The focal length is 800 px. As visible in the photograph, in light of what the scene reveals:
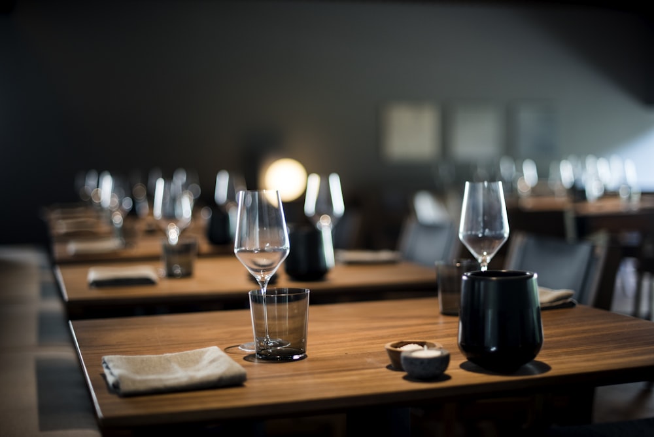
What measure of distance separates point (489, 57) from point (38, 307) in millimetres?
8056

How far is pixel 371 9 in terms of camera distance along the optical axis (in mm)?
9766

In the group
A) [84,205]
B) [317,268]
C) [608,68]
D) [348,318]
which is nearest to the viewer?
[348,318]

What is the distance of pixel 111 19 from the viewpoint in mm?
8617

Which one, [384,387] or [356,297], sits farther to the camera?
[356,297]

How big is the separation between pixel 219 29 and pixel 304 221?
2986mm

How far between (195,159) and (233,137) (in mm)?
499

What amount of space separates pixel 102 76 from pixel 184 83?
885 millimetres

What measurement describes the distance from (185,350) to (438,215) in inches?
266

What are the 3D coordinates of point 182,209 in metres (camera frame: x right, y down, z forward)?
(-0.48, -0.03, 2.64)

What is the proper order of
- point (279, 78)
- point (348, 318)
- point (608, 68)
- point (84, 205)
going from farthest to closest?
point (608, 68) > point (279, 78) > point (84, 205) > point (348, 318)

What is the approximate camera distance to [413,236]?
10.7ft

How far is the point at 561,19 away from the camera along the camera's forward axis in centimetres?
1076

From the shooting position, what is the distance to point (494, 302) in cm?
111

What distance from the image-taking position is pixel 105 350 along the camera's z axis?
1325 millimetres

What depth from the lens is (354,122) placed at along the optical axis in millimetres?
9602

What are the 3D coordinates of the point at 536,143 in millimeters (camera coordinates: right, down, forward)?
(2769, -993, 10508)

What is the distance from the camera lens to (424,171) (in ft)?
33.0

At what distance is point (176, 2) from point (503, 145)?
4503 millimetres

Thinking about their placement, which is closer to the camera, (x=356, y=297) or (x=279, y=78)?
(x=356, y=297)

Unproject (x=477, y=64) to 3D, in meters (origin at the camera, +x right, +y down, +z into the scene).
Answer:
(1.93, -1.97, 10.19)

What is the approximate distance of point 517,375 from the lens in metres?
1.09

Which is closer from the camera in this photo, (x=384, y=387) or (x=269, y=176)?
(x=384, y=387)
